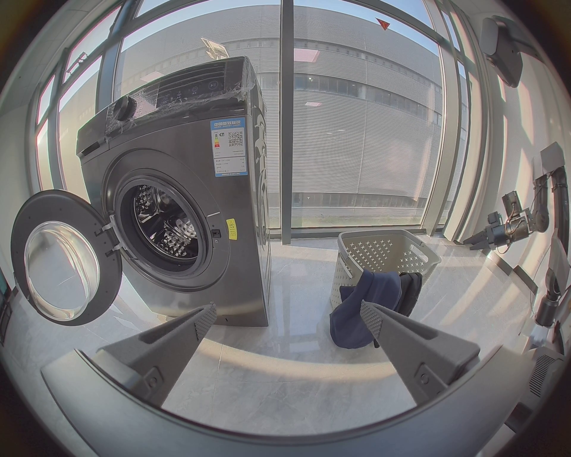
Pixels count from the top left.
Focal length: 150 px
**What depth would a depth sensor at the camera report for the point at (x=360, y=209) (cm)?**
123.1cm

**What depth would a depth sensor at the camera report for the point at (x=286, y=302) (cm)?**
69.9cm

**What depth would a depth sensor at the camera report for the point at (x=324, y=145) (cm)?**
97.4cm

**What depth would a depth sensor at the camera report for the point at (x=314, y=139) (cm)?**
95.1cm

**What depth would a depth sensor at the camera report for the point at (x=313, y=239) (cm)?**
120.6cm

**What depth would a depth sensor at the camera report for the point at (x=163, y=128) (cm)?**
22.7cm

